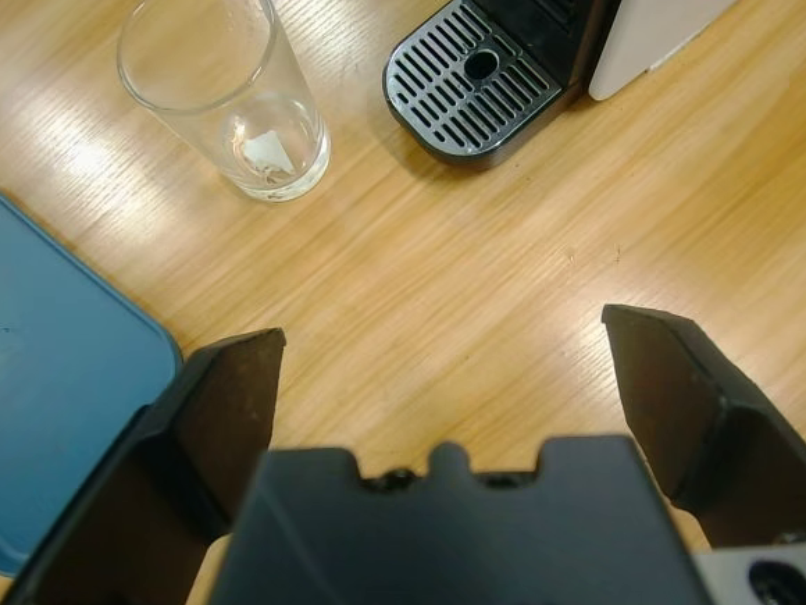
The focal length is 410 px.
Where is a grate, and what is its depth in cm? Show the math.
Pixel: (463, 82)
Edges: (412, 35), (511, 134)
Apparent span = sqrt((511 - 412)^2 + (134 - 35)^2) = 140 px
Physical span: about 8.0 cm
Depth = focal length * physical span / apparent span = 410 * 8.0 / 140 = 23.4 cm
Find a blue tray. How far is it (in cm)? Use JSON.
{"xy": [79, 359], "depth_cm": 24.2}
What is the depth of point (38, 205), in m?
0.256
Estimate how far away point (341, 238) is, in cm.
24.4
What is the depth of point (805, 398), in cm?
22.1
